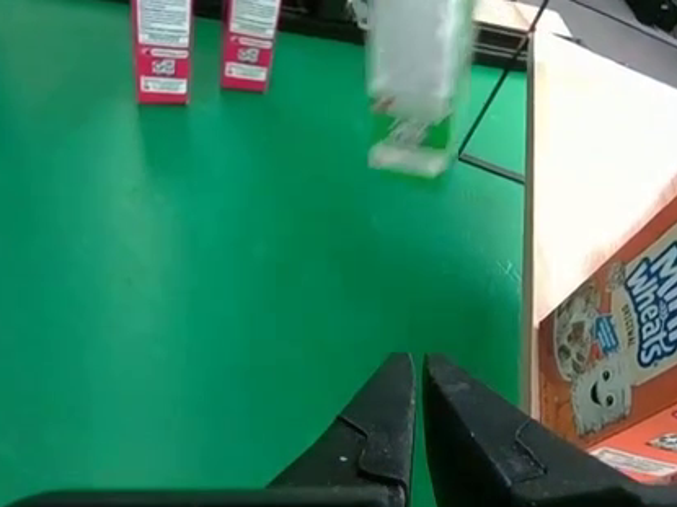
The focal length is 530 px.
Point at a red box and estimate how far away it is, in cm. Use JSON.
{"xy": [168, 79], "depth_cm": 43.9}
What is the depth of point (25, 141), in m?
0.399
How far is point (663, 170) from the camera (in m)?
0.371
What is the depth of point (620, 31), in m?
3.003
